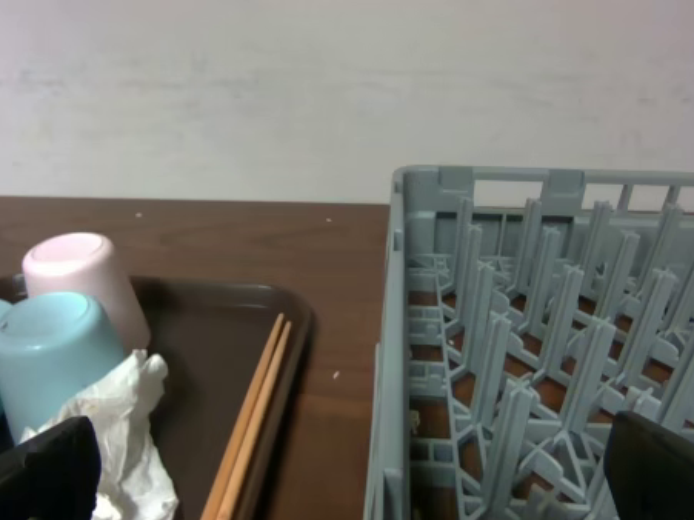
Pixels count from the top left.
How much approach distance remains between the fingertips and the light-blue cup at (x=54, y=343) (centimetres)?
13.9 centimeters
Tell me the sideways distance I'd have to cover to line up with the light-blue cup at (x=54, y=343). Measure in centimetres.
left 15.0 centimeters
